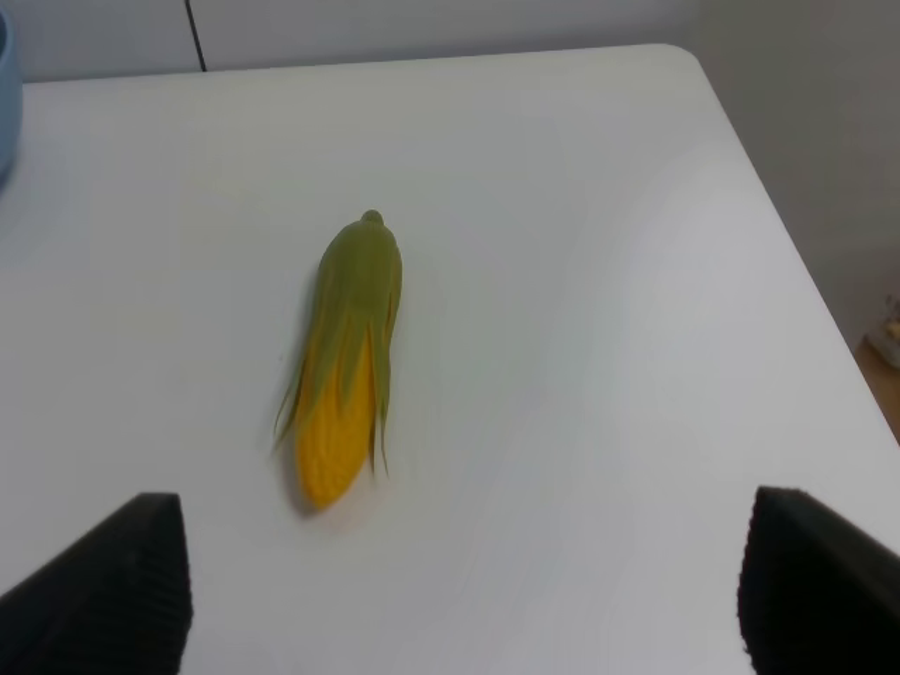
How far are the tips of the gripper jaws from the corn @ x=346, y=367? Roughly is fine. Don't use digits.
twelve inches
